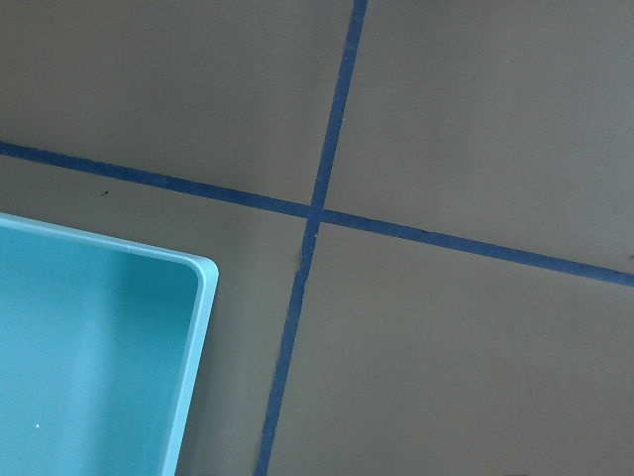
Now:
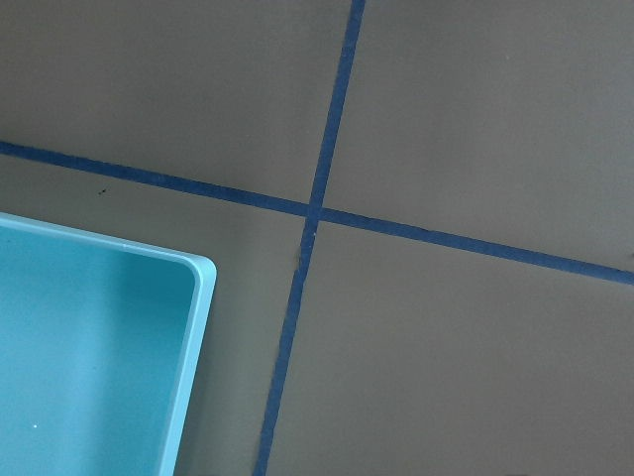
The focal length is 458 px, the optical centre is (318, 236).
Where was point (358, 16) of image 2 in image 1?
[359, 19]
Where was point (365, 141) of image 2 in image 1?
[365, 143]
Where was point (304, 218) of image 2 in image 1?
[305, 220]
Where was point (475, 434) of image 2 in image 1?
[474, 435]
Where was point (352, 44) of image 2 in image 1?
[353, 47]
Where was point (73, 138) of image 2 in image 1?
[76, 139]
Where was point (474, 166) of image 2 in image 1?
[474, 168]
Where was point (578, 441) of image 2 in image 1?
[577, 442]
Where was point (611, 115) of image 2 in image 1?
[610, 118]
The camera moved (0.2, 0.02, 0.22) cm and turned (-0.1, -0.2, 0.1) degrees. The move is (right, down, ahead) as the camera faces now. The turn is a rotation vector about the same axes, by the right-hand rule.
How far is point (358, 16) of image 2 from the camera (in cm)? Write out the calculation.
Same point in image 1: (359, 19)
Lens distortion: small
Corrected for the turn = (359, 19) rotated by (0.1, 0.2, -0.1) degrees = (360, 18)
Disparity in x = 360 - 358 = 2 px, too small to triangulate
Depth by eye: about 35.6 cm
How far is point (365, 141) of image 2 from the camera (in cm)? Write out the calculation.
Same point in image 1: (365, 143)
Lens distortion: small
Corrected for the turn = (365, 143) rotated by (0.1, 0.2, -0.1) degrees = (366, 142)
Disparity in x = 366 - 365 = 1 px, too small to triangulate
Depth by eye: about 35.8 cm
